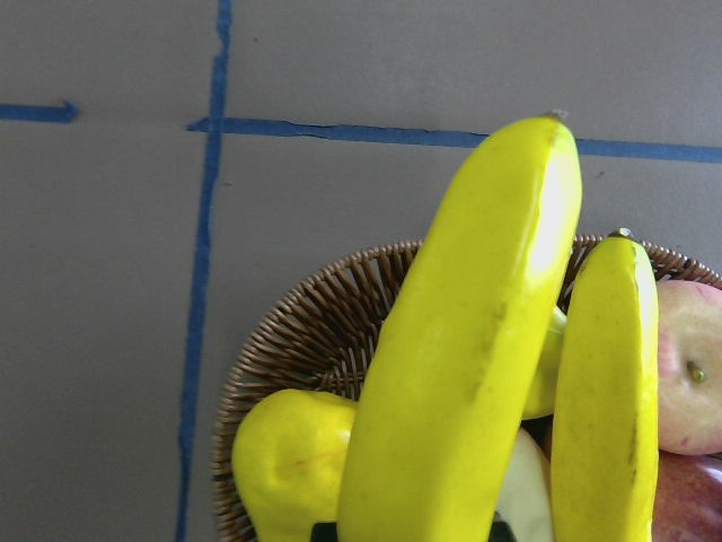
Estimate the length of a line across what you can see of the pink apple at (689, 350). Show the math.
Physical size ~ 7.9 cm
Opposite edges: (689, 281), (689, 454)
Size in pixels = 454 - 281 = 173 px
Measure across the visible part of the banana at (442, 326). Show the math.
Physical size ~ 3.5 cm
Opposite edges: (391, 311), (538, 354)
Size in pixels = sqrt((538 - 391)**2 + (354 - 311)**2) = 153 px
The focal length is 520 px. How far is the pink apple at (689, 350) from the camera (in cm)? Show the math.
Depth = focal length * physical size / size in pixels = 520 * 7.9 / 173 = 23.7 cm
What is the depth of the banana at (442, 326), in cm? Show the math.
Depth = focal length * physical size / size in pixels = 520 * 3.5 / 153 = 11.9 cm
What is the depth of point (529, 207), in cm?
11.8
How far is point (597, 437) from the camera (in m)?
0.214
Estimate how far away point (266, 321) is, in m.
0.271
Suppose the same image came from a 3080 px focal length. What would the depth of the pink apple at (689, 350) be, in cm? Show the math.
Depth = focal length * physical size / size in pixels = 3080 * 7.9 / 173 = 140.6 cm
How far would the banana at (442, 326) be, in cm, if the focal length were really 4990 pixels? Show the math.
Depth = focal length * physical size / size in pixels = 4990 * 3.5 / 153 = 114.2 cm
